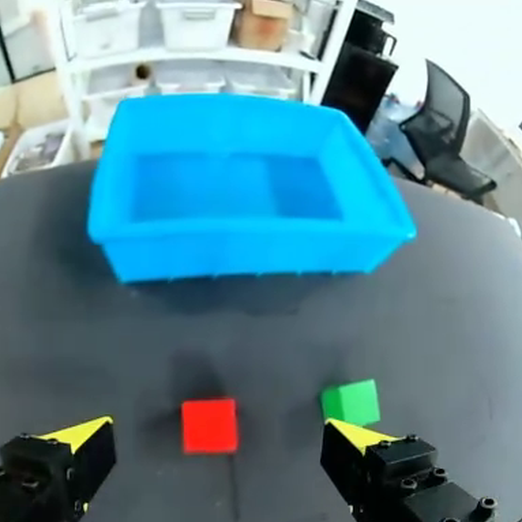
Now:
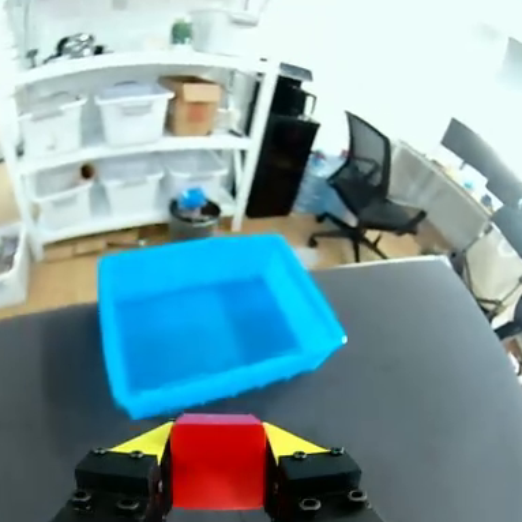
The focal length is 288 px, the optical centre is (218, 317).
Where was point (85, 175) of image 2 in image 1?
[140, 75]
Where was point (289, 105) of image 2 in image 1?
[367, 41]
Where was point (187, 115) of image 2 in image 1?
[255, 28]
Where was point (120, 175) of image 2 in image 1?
[178, 80]
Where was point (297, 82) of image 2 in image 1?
[377, 21]
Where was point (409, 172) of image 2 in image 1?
[483, 144]
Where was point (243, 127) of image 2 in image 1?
[315, 52]
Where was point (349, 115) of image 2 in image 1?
[429, 63]
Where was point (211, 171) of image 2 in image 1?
[278, 87]
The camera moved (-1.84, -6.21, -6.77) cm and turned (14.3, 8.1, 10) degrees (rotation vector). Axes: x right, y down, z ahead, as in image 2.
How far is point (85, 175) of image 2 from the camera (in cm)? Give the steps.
In image 1: (140, 75)
Lens distortion: too large to triangulate
Depth ≈ 104.6 cm
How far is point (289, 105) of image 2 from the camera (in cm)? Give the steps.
In image 1: (367, 41)
Lens distortion: too large to triangulate
Depth ≈ 123.3 cm
